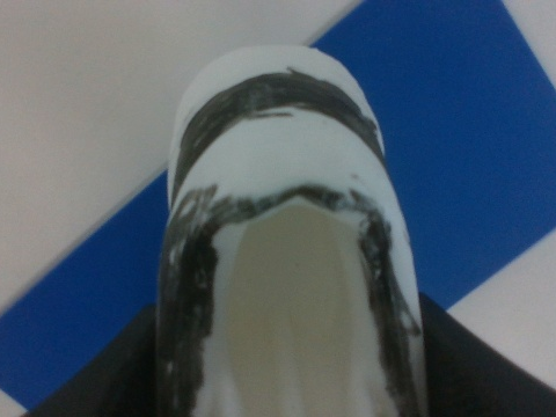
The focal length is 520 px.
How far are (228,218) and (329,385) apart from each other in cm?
3.1

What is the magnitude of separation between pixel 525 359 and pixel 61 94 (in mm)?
170

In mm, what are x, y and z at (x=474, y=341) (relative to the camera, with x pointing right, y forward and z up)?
(35, 94, -24)

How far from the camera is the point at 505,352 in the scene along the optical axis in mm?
179

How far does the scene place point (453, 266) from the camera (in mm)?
168

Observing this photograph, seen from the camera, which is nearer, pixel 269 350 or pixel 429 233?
pixel 269 350

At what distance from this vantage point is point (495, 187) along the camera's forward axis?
0.16 meters

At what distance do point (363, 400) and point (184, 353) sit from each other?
0.096ft

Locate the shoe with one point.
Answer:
[289,232]

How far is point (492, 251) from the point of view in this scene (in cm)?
16.8

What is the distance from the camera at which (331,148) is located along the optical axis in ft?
0.30

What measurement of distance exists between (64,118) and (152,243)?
0.04 metres

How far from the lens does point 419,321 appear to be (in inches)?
4.02

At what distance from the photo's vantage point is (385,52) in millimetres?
150

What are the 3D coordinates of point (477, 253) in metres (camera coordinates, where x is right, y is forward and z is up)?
(0.064, 0.168, -0.014)

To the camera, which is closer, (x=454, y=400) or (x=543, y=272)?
(x=454, y=400)

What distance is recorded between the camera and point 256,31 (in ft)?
0.48

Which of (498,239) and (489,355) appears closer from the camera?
(489,355)

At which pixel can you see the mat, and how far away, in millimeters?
(480, 151), 159 millimeters
